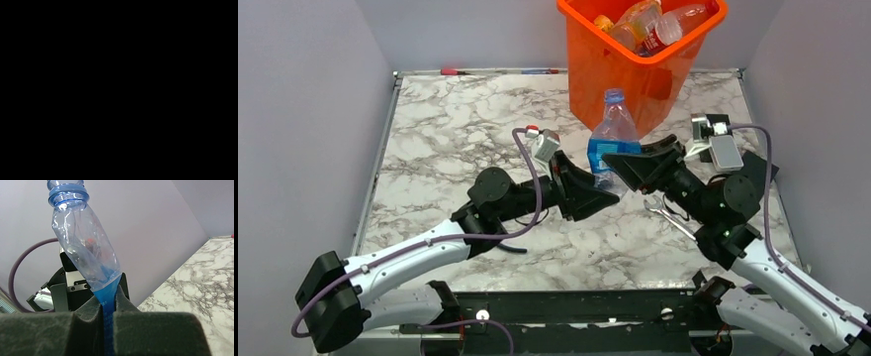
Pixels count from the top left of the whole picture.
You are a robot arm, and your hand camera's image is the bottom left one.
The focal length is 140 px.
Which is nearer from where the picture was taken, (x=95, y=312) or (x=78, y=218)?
(x=95, y=312)

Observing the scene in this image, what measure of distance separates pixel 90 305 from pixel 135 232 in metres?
0.736

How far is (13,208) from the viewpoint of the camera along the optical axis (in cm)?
64.6

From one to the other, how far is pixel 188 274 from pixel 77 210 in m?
0.723

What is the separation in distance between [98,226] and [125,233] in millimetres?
684

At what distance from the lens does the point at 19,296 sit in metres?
0.712

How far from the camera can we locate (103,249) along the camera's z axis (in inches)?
4.28

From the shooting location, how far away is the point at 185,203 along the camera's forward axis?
81.8cm

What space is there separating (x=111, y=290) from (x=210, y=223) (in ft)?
2.950

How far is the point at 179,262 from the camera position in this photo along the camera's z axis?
34.05 inches

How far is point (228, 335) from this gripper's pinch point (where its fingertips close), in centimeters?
42.5

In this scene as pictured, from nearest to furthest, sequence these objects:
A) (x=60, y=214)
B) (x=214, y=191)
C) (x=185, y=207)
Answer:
(x=60, y=214)
(x=214, y=191)
(x=185, y=207)

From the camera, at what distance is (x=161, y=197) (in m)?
0.785

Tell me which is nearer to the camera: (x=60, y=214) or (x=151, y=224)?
(x=60, y=214)

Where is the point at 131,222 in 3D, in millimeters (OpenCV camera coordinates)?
(74, -249, 772)

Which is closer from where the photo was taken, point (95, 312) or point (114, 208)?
point (95, 312)

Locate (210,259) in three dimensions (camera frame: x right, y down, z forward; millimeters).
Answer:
(445, -45, 681)

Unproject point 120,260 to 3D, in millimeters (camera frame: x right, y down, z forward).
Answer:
(13, -49, 791)

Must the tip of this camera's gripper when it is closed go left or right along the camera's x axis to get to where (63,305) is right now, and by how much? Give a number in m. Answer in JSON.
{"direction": "left", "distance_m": 0.066}

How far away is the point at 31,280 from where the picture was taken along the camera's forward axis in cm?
71.2

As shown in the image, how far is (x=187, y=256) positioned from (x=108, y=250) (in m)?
0.874

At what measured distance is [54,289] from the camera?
0.197 metres

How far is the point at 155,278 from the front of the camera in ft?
2.786

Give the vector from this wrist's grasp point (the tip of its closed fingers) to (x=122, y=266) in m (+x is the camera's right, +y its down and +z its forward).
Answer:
(0.033, -0.035, 0.650)

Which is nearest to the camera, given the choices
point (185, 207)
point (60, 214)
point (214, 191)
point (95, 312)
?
point (95, 312)

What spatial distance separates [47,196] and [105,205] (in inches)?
10.79

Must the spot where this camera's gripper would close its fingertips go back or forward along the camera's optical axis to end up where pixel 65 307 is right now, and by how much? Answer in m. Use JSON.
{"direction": "forward", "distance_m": 0.039}
